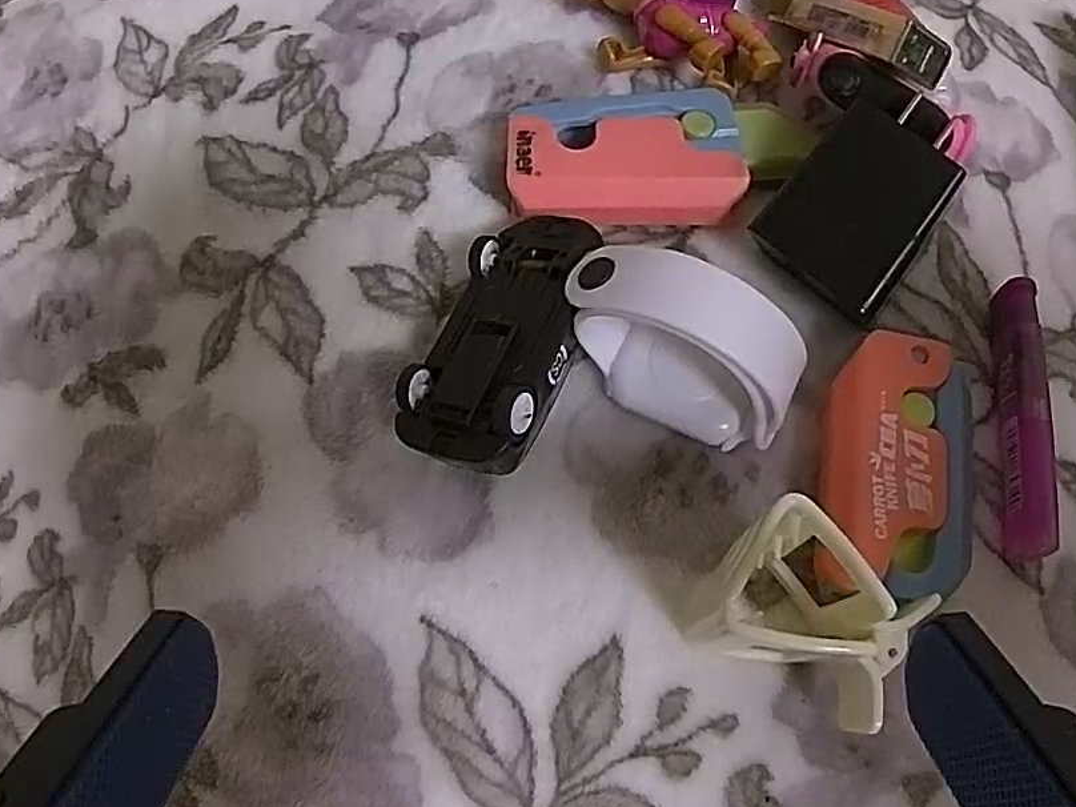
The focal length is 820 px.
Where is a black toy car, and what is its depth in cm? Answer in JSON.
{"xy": [488, 360], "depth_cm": 19.6}
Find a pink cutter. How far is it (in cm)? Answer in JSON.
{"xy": [627, 164], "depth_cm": 22.6}
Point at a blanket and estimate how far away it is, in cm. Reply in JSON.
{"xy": [28, 217], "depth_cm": 25.4}
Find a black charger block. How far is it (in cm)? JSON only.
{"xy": [856, 227], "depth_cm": 20.1}
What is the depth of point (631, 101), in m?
0.238
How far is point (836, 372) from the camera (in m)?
0.204
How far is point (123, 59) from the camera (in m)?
0.281
